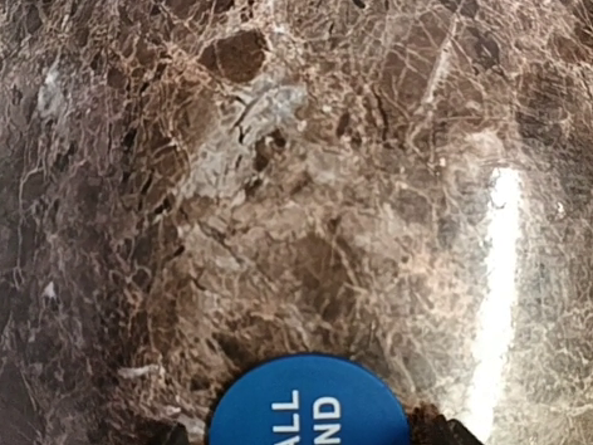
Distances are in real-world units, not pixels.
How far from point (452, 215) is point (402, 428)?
0.053 meters

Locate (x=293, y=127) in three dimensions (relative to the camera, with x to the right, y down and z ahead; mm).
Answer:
(-1, -23, 104)

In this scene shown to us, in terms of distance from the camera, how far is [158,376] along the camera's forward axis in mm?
99

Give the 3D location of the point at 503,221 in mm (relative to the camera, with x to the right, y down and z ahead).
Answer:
(52, 0, 100)

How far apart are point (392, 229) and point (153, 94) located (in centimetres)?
7.0

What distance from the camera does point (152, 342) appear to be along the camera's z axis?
0.099 metres

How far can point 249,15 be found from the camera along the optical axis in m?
0.107

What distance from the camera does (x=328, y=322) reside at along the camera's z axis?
99 millimetres

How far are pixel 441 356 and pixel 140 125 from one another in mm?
95

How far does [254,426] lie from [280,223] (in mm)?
49

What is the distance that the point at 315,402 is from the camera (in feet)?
0.308

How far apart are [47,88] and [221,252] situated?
0.071 metres

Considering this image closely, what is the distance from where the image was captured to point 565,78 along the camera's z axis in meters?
0.103

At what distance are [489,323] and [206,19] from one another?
0.356ft

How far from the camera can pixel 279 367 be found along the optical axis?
0.095m

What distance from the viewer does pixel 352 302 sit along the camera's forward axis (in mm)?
99

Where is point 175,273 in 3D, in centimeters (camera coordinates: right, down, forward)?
(-2.9, 1.2, 10.1)

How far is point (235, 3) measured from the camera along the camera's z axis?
0.353 ft
